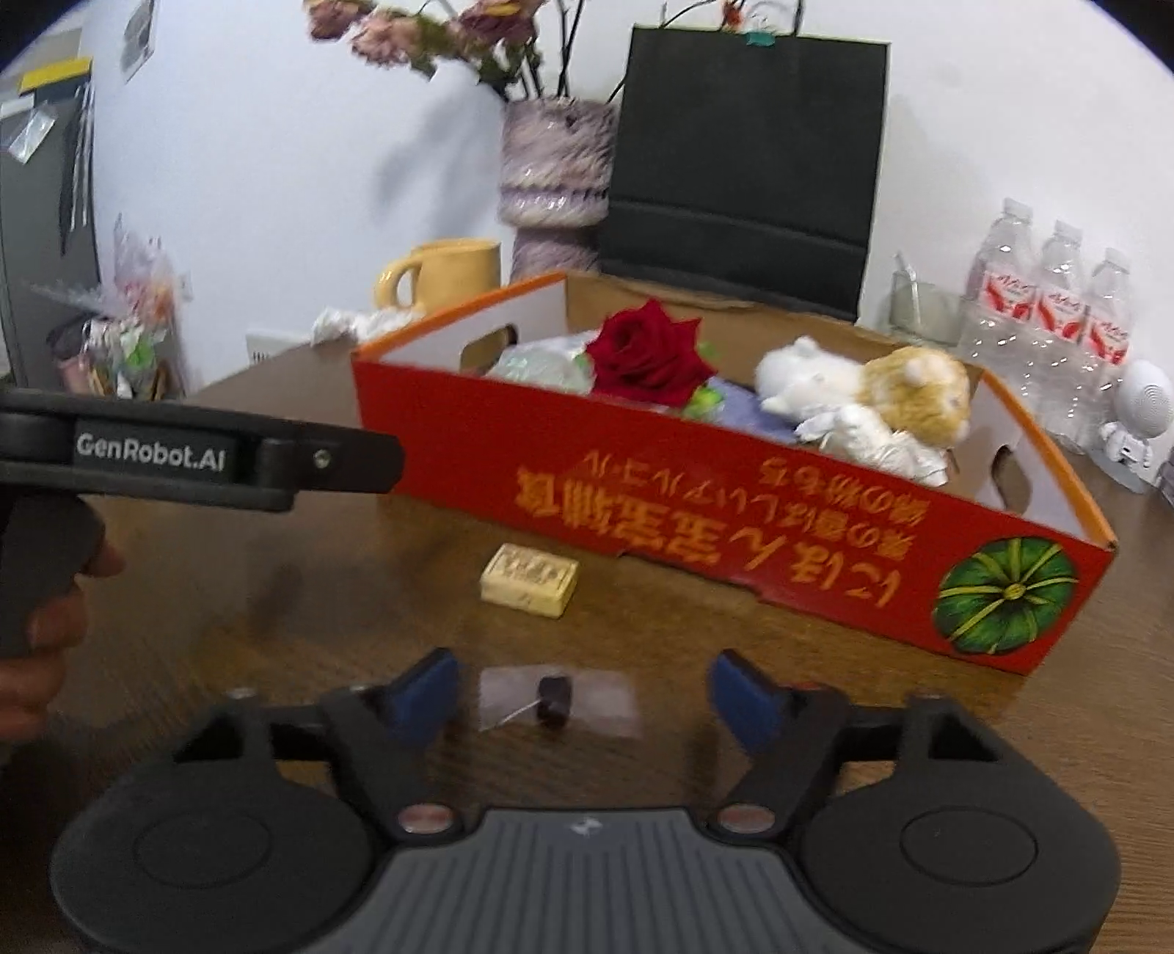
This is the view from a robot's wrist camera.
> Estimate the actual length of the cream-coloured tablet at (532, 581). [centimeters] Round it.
3 centimeters.
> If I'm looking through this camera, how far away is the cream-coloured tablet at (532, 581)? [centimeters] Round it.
19 centimeters.
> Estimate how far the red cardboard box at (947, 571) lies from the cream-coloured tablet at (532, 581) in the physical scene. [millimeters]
150 millimeters.
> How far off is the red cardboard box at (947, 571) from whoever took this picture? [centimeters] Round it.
16 centimeters.
